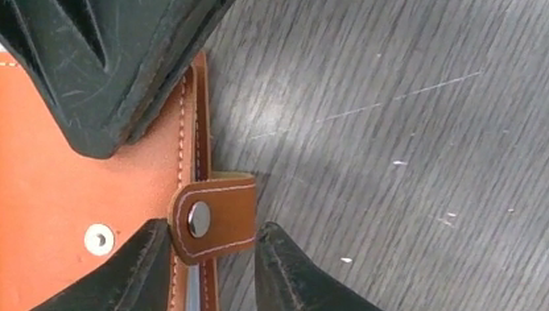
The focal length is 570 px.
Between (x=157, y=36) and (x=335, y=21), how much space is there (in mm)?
84

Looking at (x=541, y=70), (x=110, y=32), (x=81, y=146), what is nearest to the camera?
(x=110, y=32)

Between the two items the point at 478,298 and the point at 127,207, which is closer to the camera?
the point at 127,207

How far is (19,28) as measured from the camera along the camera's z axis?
0.12 metres

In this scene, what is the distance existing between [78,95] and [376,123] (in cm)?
9.0

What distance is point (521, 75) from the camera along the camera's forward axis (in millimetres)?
172

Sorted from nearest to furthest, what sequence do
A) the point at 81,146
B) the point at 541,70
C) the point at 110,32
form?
the point at 110,32 < the point at 81,146 < the point at 541,70

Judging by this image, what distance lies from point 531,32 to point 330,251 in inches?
3.41

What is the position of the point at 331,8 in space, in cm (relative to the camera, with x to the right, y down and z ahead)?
(1.7, -4.4, 17.4)

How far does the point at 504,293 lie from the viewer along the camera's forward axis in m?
0.18

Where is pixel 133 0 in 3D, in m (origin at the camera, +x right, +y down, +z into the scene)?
(-0.026, -0.029, 0.104)

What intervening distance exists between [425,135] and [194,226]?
7.6cm

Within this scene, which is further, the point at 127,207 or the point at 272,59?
the point at 272,59

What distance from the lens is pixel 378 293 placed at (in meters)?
0.18

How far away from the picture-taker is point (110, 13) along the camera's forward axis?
4.32 inches

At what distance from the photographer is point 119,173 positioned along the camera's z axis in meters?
0.15

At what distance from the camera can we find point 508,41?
0.562 ft

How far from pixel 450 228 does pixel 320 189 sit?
0.134ft

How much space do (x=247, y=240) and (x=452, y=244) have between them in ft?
0.21

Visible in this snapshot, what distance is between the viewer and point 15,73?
6.13 inches

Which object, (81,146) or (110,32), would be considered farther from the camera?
(81,146)

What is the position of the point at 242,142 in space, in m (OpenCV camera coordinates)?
(-0.011, -0.004, 0.181)

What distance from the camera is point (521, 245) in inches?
6.98
